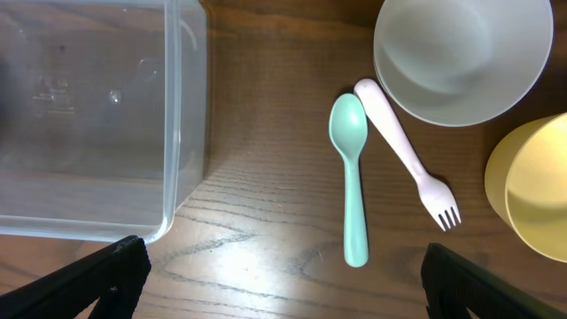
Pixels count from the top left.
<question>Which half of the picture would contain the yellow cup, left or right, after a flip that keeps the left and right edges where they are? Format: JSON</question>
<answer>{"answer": "right"}</answer>
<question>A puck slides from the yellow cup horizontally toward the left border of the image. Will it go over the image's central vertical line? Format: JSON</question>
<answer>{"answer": "yes"}</answer>
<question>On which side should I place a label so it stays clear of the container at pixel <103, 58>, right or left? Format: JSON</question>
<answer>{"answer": "right"}</answer>
